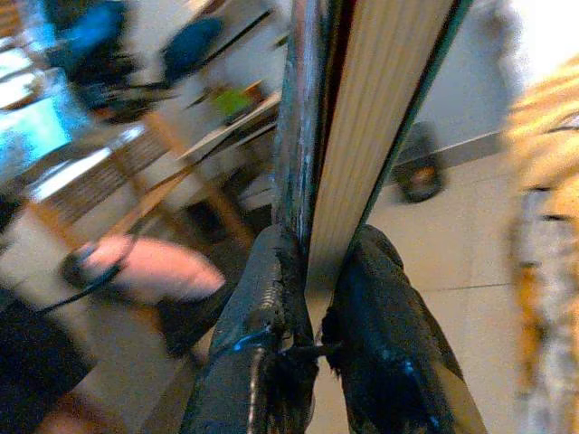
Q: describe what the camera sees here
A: A gripper with two dark fingers is holding a book by its edge above a pale tiled floor, with a blurry, cluttered desk on the left and something yellow on the right.
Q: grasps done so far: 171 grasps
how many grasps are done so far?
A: 171 grasps
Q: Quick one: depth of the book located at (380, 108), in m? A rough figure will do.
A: 0.05 m
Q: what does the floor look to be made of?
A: It looks like pale ceramic tile.
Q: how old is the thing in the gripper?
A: Can't tell from a photo.
